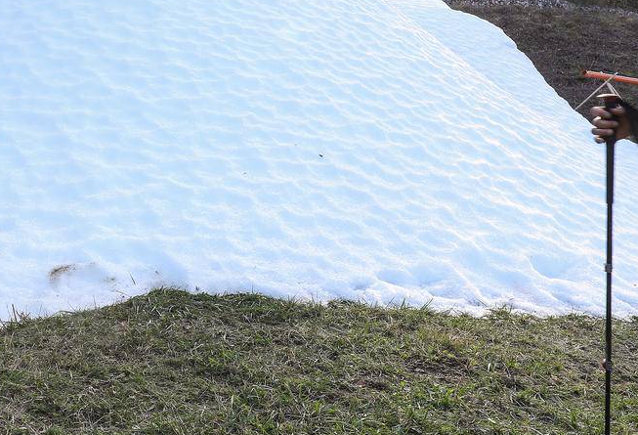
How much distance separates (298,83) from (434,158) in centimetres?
152

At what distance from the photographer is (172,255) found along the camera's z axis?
482cm

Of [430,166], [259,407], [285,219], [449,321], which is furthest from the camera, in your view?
[430,166]

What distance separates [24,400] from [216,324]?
1268mm

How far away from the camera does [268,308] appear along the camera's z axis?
4270mm

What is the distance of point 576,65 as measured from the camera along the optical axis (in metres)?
16.2

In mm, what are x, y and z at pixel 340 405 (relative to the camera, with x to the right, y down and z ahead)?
(68, 794, 3201)

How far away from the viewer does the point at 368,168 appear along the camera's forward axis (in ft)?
20.6

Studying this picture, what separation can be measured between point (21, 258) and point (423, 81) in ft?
16.8

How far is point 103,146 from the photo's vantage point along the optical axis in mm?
5705

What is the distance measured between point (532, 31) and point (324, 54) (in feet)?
38.6

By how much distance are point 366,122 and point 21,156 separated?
3216mm

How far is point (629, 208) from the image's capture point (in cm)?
796

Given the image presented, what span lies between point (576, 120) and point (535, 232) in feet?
21.5

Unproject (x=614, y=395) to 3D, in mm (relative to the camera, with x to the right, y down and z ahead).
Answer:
(1404, 838, 3797)

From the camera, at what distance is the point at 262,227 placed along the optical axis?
531 cm

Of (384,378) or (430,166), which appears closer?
(384,378)

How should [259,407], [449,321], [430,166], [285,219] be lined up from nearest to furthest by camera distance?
[259,407] < [449,321] < [285,219] < [430,166]

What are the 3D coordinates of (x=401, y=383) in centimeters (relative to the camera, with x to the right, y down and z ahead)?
(36, 76, 350)

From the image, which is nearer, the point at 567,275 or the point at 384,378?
the point at 384,378

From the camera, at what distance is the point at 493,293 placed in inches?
207

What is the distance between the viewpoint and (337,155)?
20.6ft
